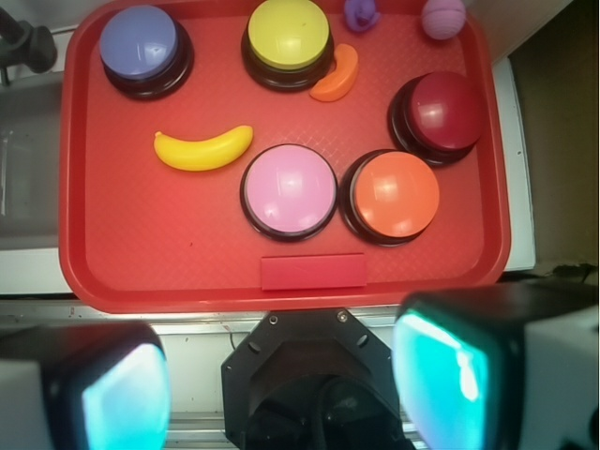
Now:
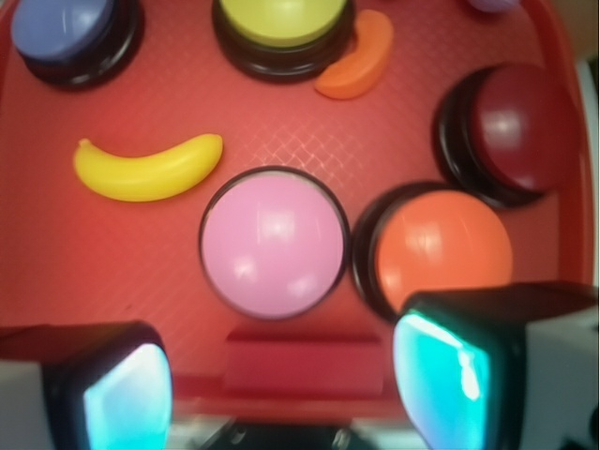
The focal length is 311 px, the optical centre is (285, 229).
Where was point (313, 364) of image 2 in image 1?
[319, 270]
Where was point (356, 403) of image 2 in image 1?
[349, 295]
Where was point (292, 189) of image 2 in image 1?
[300, 155]
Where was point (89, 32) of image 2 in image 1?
[162, 61]
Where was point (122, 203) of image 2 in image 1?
[185, 174]
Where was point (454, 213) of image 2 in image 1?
[400, 165]
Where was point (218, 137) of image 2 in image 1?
[250, 127]
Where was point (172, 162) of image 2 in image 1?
[223, 143]
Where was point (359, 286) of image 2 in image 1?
[346, 219]
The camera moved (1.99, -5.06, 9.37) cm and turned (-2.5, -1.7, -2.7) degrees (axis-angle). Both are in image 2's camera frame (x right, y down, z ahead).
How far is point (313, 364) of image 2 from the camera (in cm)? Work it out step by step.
Same point in image 1: (319, 270)
Lens distortion: small
With the camera's turn undone = (319, 270) rotated by (2.5, 1.7, 2.7) degrees = (327, 258)
Parallax in y = 258 - 364 = -106 px
Pixels from centre = 258 - 229 = 29 px
Depth = (focal length · move down - pixels from centre · move ahead) / parallax = (311 · (-5.06) - 29 · 9.37) / (-106) = (-1573.66 - 271.73) / (-106) = -1845.39 / (-106) = 17.4 cm
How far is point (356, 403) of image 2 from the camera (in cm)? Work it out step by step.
Same point in image 1: (349, 295)
Lens distortion: small
With the camera's turn undone = (349, 295) rotated by (2.5, 1.7, 2.7) degrees = (355, 284)
Parallax in y = 284 - 403 = -119 px
Pixels from centre = 284 - 229 = 55 px
Depth = (focal length · move down - pixels from centre · move ahead) / parallax = (311 · (-5.06) - 55 · 9.37) / (-119) = (-1573.66 - 515.35) / (-119) = -2089.01 / (-119) = 17.6 cm
